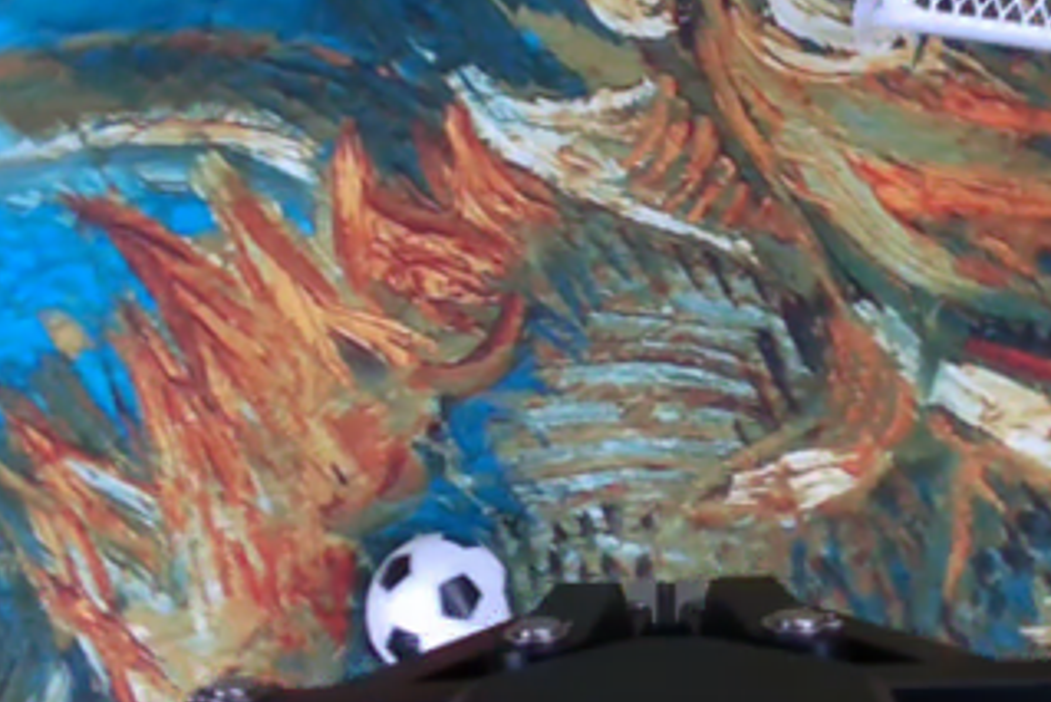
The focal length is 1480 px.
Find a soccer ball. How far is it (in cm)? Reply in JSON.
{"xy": [436, 598], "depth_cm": 35.9}
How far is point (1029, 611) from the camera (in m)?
0.388
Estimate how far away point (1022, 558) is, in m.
0.387
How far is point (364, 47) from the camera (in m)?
0.389
